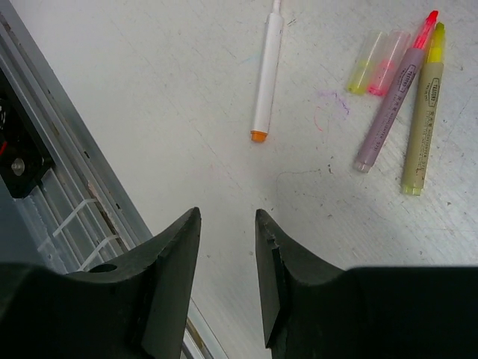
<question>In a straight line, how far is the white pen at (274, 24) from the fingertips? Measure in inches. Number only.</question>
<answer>6.1</answer>
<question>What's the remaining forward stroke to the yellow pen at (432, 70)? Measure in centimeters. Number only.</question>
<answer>8.1</answer>
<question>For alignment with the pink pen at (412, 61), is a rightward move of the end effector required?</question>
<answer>Yep.</answer>
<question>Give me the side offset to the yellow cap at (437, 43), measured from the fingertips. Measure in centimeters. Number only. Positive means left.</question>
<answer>-12.5</answer>
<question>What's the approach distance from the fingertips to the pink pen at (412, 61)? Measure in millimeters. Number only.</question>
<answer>89</answer>
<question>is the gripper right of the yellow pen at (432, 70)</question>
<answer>Nope.</answer>
